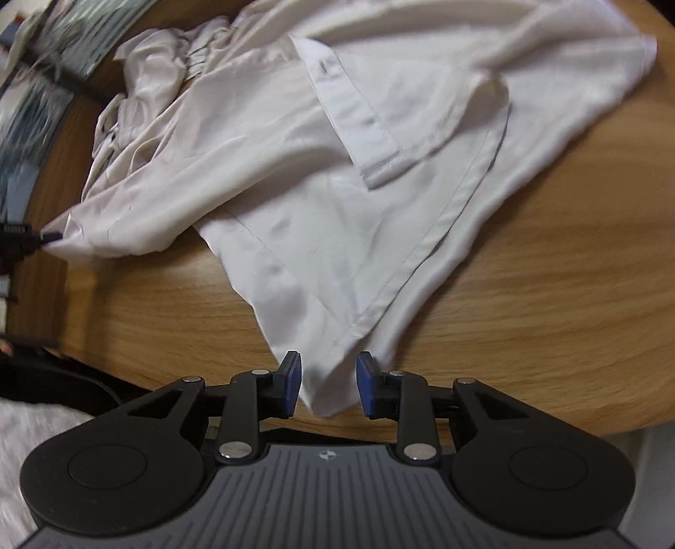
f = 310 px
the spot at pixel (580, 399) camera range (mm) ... 125
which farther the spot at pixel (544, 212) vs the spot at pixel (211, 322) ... spot at pixel (211, 322)
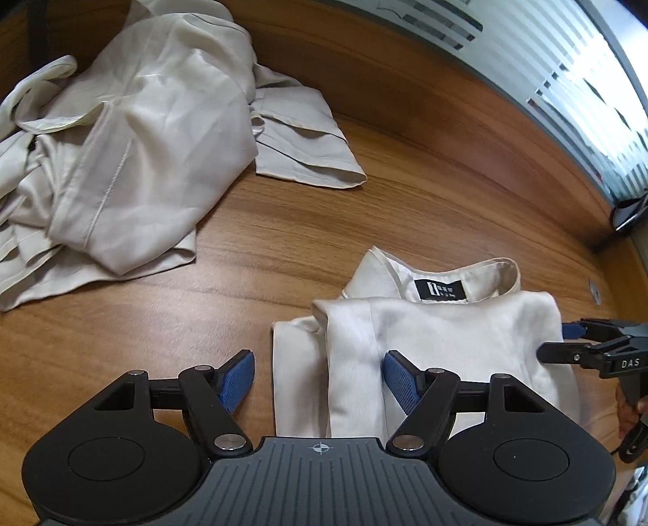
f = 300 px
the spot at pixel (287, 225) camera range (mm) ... 217
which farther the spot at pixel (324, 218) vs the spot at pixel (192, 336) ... spot at pixel (324, 218)
